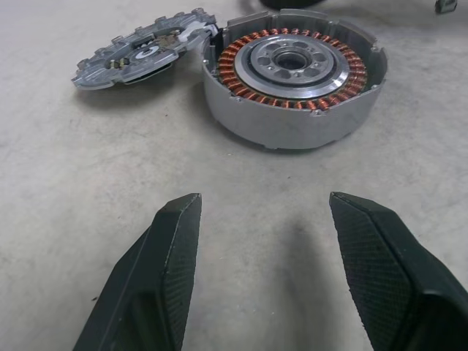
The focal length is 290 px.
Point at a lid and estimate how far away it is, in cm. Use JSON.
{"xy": [135, 49], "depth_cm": 15.8}
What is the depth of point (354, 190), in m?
0.106
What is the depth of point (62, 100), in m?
0.144
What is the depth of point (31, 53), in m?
0.172
